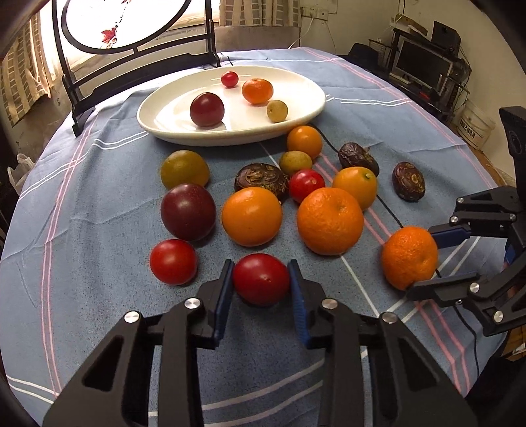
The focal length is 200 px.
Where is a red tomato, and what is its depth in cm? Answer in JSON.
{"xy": [261, 279], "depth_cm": 9.9}
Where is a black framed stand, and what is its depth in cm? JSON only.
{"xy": [156, 62], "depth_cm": 30.5}
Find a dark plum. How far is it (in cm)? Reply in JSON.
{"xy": [206, 108], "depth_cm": 19.3}
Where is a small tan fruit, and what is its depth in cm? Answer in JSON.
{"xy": [277, 110], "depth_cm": 20.7}
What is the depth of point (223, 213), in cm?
12.4
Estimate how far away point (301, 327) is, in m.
0.07
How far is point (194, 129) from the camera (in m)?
0.21
